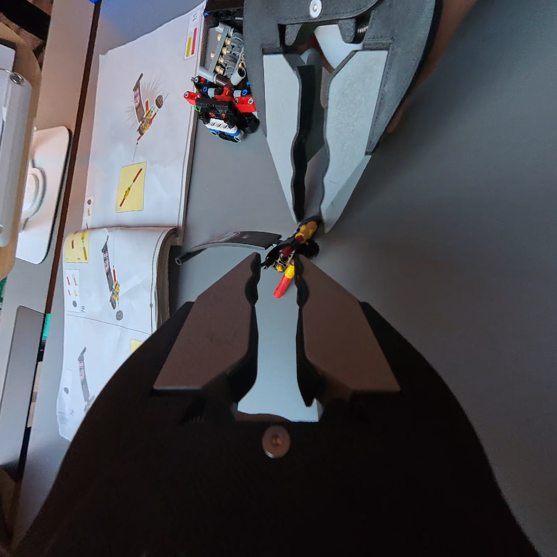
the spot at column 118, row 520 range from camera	1.6 in
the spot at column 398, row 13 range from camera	3.6 in
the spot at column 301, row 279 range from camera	4.2 in
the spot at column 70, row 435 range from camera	11.8 in
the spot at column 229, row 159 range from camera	9.1 in
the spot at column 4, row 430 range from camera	15.0 in
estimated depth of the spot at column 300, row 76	4.8 in
